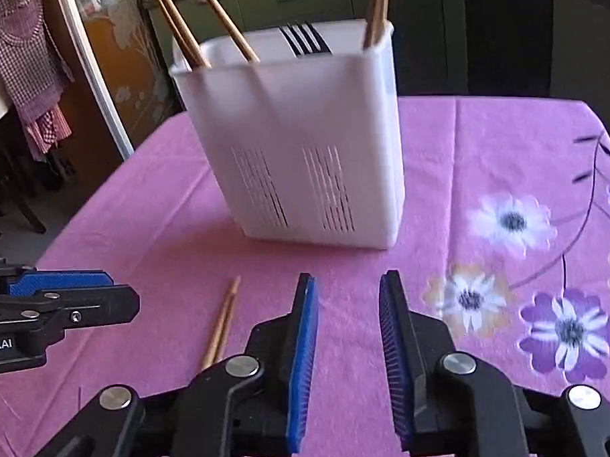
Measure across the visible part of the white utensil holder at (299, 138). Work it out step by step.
Real size ≈ 16.0 cm
Edge pixels: (280, 32), (296, 241)
Apparent size = √((296 - 280)² + (241 - 32)²) = 210 px
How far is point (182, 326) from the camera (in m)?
0.28
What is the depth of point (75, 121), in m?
1.23
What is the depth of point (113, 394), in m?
0.07
